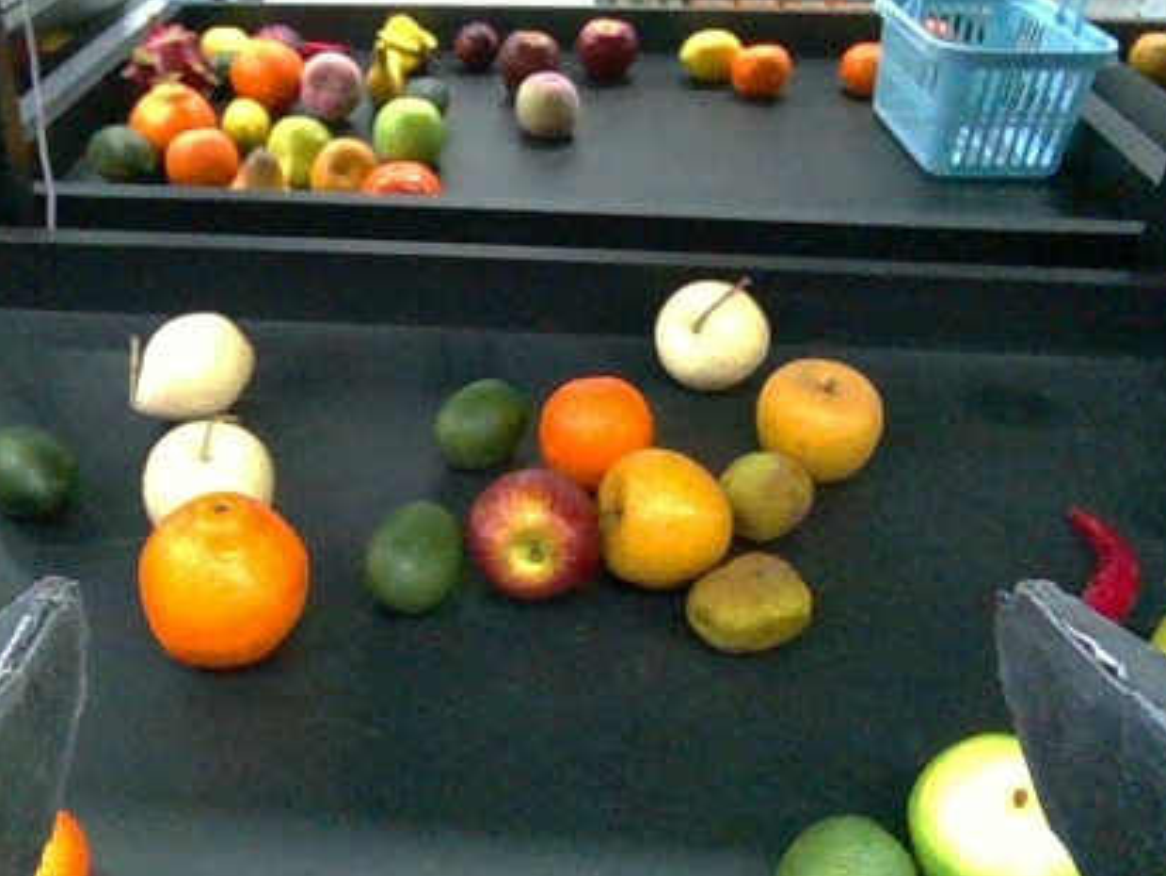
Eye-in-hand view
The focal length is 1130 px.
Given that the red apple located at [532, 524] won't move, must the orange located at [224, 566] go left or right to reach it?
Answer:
Right.
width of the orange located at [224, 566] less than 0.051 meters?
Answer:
No.
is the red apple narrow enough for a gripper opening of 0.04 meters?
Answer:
No.
